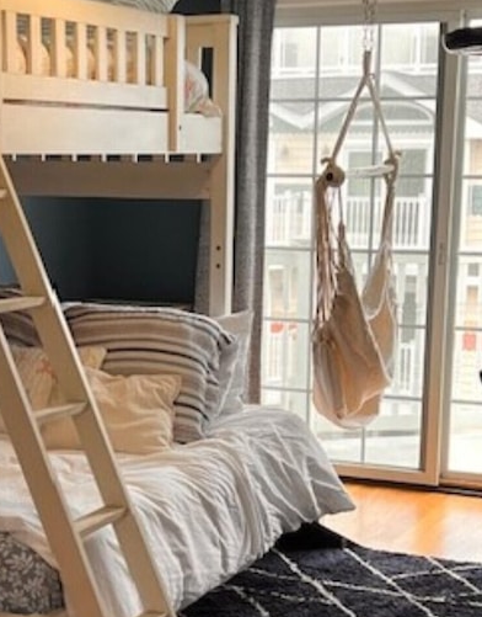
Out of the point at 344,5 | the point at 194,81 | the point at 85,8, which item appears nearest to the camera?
the point at 85,8

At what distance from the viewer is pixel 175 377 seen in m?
3.75

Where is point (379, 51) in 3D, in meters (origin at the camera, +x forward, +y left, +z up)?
(4.90, -0.56, 1.05)

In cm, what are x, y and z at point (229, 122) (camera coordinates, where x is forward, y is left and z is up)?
(426, 4, 66)

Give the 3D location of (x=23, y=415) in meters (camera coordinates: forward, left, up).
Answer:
(2.63, 0.48, -0.24)

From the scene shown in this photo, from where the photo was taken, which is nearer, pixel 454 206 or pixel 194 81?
pixel 194 81

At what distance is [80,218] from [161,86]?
61.9 inches

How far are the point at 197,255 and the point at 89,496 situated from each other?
220 cm

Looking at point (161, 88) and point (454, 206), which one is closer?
point (161, 88)

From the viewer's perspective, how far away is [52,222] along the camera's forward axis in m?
5.10

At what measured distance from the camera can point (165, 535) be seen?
3.08m

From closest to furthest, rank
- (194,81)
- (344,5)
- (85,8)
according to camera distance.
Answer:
1. (85,8)
2. (194,81)
3. (344,5)

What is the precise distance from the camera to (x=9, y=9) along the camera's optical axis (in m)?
3.11

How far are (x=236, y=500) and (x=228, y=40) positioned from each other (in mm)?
1657

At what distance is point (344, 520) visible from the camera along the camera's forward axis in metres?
4.51

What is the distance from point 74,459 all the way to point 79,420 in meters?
0.54

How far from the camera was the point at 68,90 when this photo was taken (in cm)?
332

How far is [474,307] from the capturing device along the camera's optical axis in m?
4.89

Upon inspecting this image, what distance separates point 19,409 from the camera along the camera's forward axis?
8.64 ft

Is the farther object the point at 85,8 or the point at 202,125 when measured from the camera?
the point at 202,125

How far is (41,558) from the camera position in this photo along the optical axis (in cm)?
270

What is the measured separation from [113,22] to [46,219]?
1.66 m

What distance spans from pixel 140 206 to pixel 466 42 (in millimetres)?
3429
